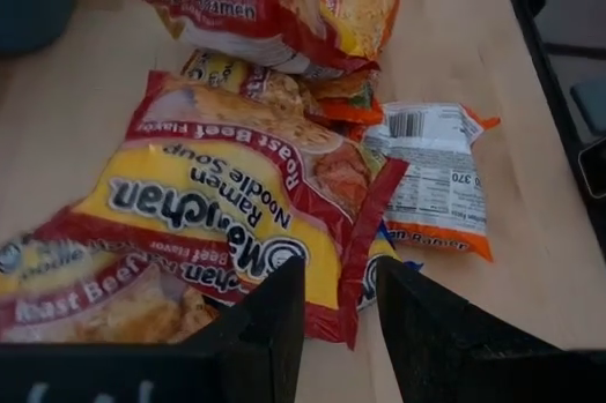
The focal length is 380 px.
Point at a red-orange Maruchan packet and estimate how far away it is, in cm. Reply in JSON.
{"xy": [231, 180], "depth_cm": 16.1}
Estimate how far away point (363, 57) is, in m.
0.27
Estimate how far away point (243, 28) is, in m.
0.19
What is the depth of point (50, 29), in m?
0.28
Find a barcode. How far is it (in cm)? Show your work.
Pixel: (406, 122)
Opposite edges: (386, 124), (423, 124)
Apparent size = 423 - 386 = 37 px
Real size ≈ 2.6 cm
Depth = focal length * real size / apparent size = 380 * 2.6 / 37 = 26.7 cm
